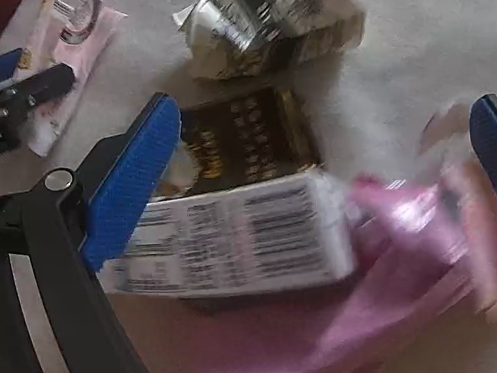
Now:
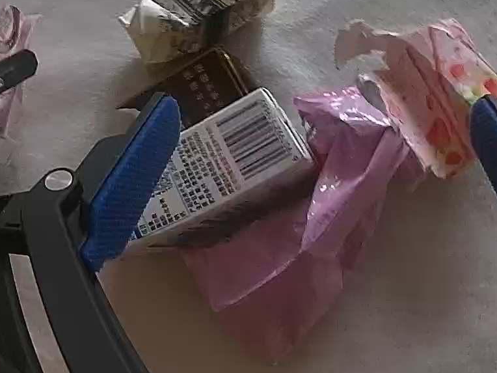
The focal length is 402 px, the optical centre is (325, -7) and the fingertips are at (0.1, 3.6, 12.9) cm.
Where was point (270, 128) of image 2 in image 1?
[306, 228]
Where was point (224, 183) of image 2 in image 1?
[236, 273]
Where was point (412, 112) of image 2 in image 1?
[493, 231]
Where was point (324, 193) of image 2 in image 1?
[352, 318]
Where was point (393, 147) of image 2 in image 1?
[448, 290]
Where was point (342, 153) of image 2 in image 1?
[388, 273]
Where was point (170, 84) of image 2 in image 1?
[210, 111]
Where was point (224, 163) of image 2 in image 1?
[241, 251]
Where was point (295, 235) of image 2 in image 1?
[304, 342]
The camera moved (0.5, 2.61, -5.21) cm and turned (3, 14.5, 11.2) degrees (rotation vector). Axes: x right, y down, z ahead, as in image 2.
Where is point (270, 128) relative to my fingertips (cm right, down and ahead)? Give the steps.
Match in image 1: (306, 228)
Lens distortion: too large to triangulate
Depth by eye: about 15.3 cm
Right of the camera: about -2.2 cm
Down from the camera: about 5.4 cm
Offset = (right, down, depth) - fingertips = (-2.2, 5.4, 15.3) - (0.1, 3.6, 12.9) = (-2.3, 1.8, 2.4) cm
If I closed now, would that point be between the fingertips? no
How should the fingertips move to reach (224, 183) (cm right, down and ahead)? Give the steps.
Match in image 1: (236, 273)
Lens distortion: too large to triangulate
Depth by eye: about 14.2 cm
Right of the camera: about -4.0 cm
Down from the camera: about 7.5 cm
Offset = (right, down, depth) - fingertips = (-4.0, 7.5, 14.2) - (0.1, 3.6, 12.9) = (-4.1, 3.9, 1.3) cm
If I closed now, would that point be between the fingertips? no
